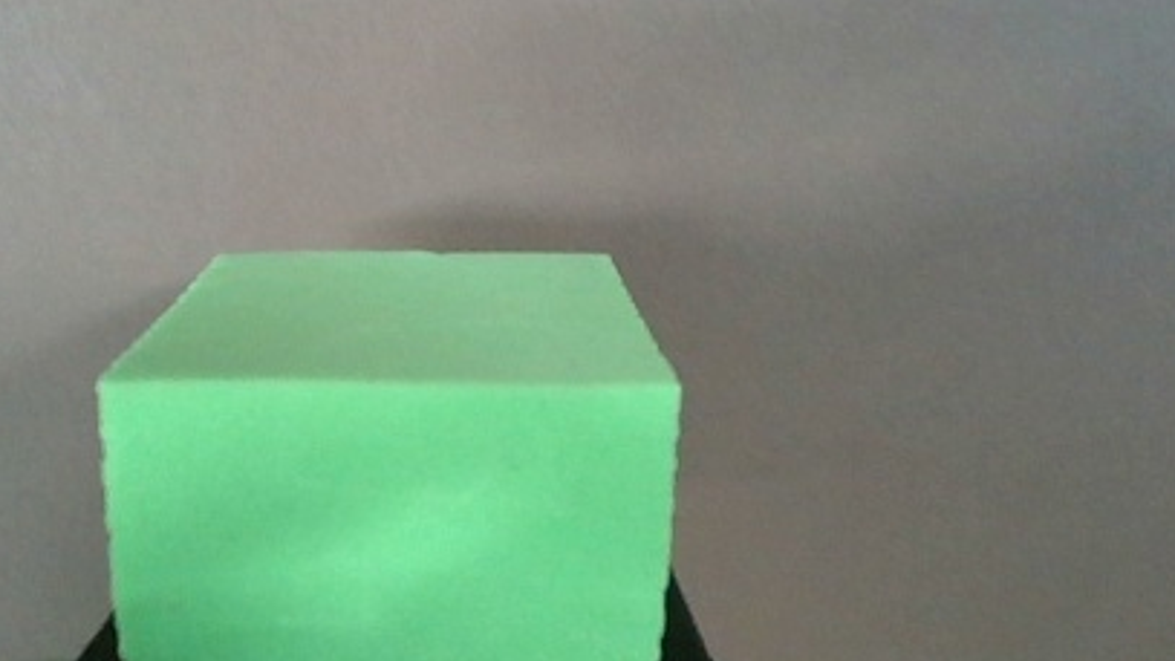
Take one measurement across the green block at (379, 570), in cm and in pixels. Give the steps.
Actual span ≈ 5.8 cm
Endpoints: (114, 570), (668, 570)
Span in pixels = 668 − 114 = 554 px
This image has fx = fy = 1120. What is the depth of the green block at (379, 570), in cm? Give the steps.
Distance = focal length × actual span / span in pixels = 1120 × 5.8 / 554 = 11.7 cm
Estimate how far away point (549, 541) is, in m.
0.12
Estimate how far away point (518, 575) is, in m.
0.12
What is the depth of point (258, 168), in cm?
21.4
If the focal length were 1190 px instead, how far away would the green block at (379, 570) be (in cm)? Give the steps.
Distance = focal length × actual span / span in pixels = 1190 × 5.8 / 554 = 12.5 cm
